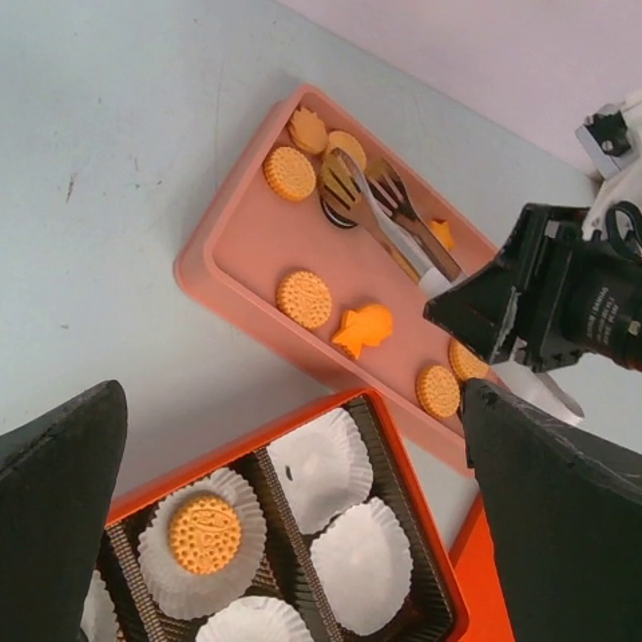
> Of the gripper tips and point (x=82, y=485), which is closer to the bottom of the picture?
point (x=82, y=485)
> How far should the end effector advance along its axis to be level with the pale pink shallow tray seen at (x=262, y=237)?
26.7 cm
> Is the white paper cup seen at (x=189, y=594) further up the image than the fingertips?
no
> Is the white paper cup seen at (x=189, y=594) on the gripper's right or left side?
left
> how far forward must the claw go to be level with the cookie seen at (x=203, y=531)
5.2 cm
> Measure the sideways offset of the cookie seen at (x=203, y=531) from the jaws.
6.1 cm left
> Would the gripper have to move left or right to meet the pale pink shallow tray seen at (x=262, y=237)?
left
